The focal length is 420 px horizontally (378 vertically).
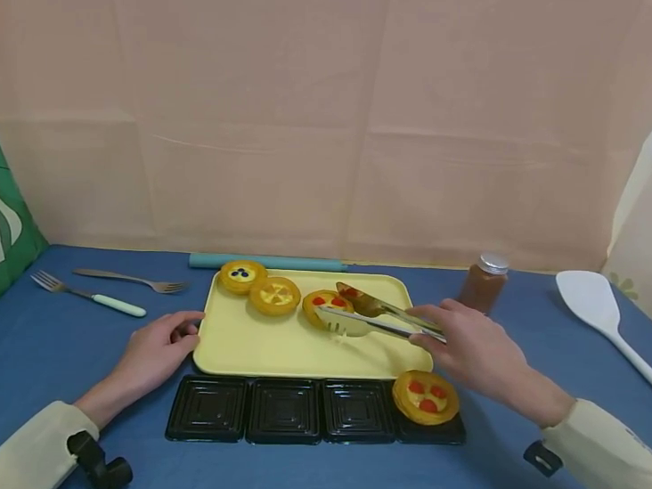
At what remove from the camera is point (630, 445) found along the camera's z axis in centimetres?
35.7

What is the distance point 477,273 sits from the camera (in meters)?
0.659

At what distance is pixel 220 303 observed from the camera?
624 mm

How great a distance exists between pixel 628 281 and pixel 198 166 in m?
0.780

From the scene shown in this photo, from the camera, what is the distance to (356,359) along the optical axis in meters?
0.572

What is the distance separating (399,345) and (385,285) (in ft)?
0.409

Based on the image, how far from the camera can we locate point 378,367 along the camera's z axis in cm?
56.5

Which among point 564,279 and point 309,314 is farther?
point 564,279

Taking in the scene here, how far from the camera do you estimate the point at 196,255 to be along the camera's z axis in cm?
70.3

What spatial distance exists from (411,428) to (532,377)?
6.17 inches

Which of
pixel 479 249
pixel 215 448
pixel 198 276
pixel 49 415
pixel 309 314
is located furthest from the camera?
pixel 479 249

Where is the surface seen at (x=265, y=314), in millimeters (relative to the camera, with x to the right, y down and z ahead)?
(-88, 112, 616)

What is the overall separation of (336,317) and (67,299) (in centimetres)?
38.9

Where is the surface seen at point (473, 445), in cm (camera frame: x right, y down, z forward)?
(16.7, 25.1, 50.2)

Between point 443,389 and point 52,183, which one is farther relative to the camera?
point 52,183

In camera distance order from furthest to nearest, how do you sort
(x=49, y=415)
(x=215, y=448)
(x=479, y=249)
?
(x=479, y=249)
(x=215, y=448)
(x=49, y=415)

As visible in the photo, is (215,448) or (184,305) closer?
(215,448)

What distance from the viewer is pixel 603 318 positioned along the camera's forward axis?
69.1 cm

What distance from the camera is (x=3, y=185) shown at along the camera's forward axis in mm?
578

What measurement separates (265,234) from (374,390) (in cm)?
33.1

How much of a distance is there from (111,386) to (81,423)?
0.138ft

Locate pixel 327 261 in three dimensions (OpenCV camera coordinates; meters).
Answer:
(0.002, 0.031, 0.742)

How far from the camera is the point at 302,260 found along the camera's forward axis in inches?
28.89
